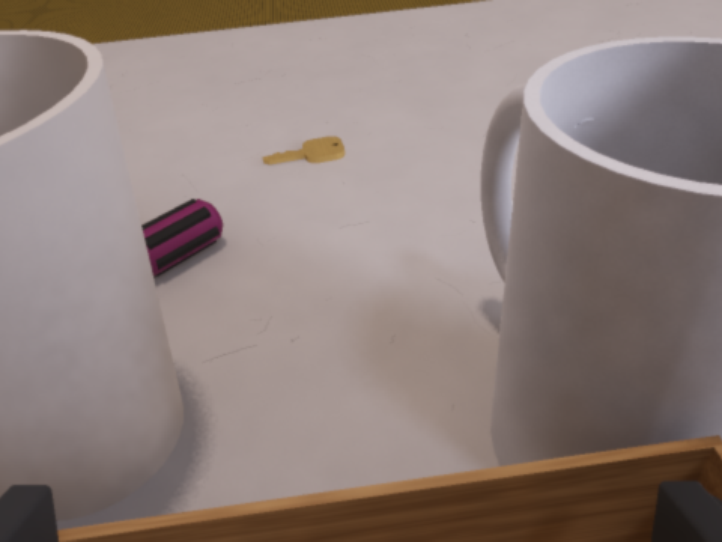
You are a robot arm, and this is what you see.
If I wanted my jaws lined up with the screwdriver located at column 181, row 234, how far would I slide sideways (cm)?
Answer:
left: 7.3 centimeters
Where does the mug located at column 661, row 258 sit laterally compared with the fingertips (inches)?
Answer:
right: 2.0 inches
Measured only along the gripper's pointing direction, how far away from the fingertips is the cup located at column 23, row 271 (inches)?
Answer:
about 1.2 inches
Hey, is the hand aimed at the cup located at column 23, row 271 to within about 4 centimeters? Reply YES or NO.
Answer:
NO
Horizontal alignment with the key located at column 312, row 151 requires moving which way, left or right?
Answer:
left
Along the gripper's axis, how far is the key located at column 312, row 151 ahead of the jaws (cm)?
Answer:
about 24.5 centimeters
